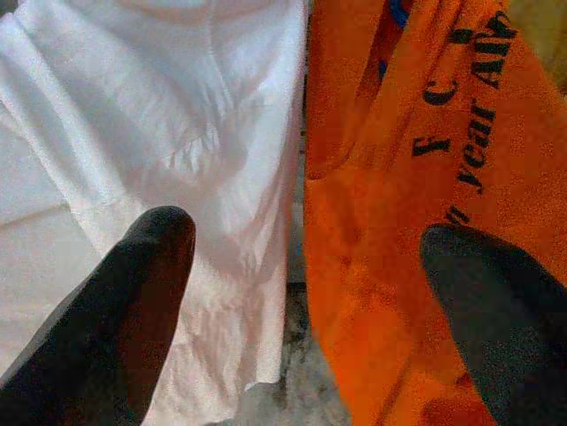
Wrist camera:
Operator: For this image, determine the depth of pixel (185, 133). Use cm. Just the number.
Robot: 25.5
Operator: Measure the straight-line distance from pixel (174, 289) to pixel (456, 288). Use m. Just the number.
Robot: 0.067
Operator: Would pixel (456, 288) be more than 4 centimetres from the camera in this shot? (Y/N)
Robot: Y.
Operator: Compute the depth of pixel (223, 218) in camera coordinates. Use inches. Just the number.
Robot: 11.8
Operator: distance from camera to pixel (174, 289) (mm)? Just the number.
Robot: 85
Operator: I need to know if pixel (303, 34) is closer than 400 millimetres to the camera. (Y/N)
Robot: Y.
